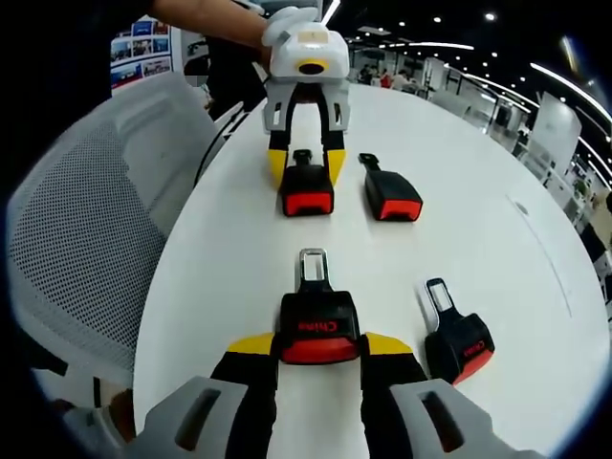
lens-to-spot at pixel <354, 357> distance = 10.6 cm
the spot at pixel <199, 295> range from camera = 15.0 cm
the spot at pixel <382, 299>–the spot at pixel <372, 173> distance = 14.8 cm
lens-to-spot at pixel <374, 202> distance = 21.0 cm
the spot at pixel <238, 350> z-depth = 8.1 cm
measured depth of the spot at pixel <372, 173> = 22.9 cm
